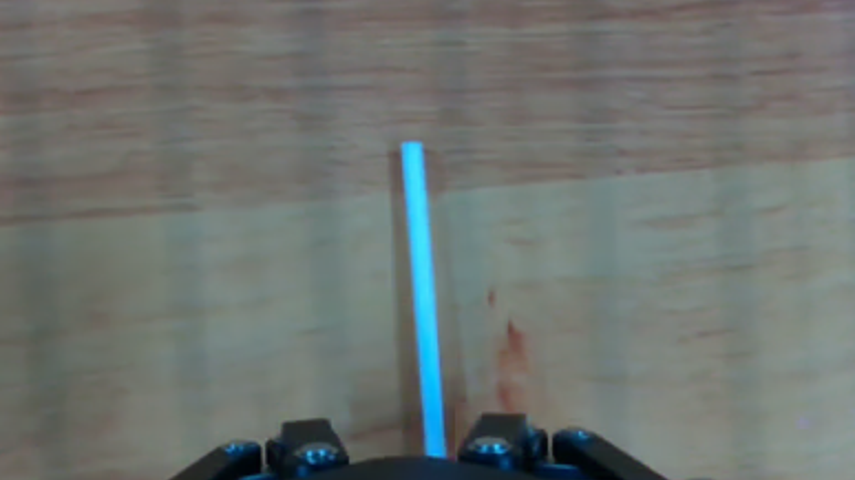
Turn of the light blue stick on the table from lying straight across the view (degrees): 86 deg
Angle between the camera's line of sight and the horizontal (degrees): 82 deg
